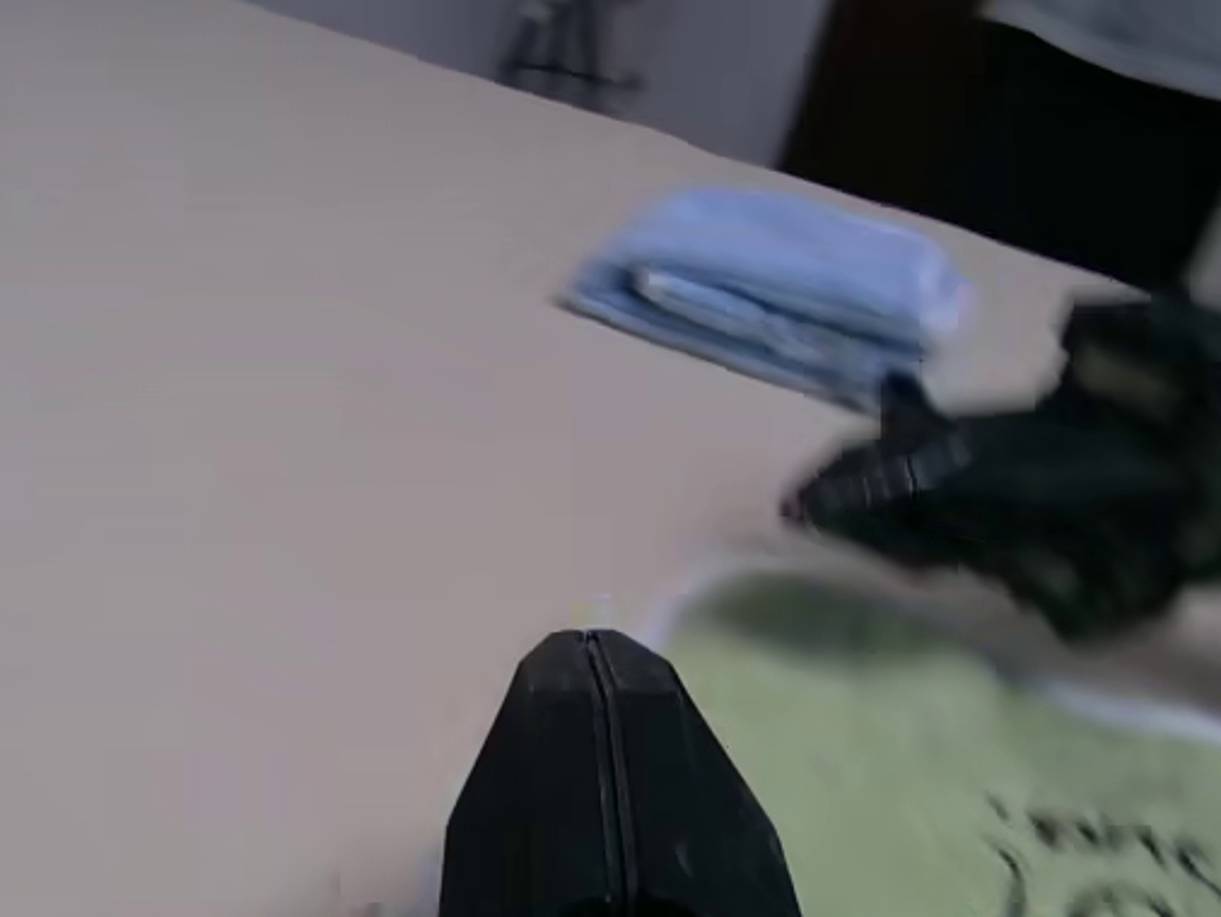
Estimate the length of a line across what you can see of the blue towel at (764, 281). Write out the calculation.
Physical size ≈ 15.0 cm
Edge pixels: (618, 235), (939, 338)
Size in the image = √((939 - 618)² + (338 - 235)²) = 337 px
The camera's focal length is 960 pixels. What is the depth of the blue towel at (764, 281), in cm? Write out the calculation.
Depth = focal length × physical size / size in the image = 960 × 15.0 / 337 = 42.7 cm
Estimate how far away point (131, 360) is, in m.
0.366
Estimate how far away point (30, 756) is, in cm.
22.2
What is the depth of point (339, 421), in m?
0.353
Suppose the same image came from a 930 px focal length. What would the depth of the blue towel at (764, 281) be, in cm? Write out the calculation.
Depth = focal length × physical size / size in the image = 930 × 15.0 / 337 = 41.4 cm
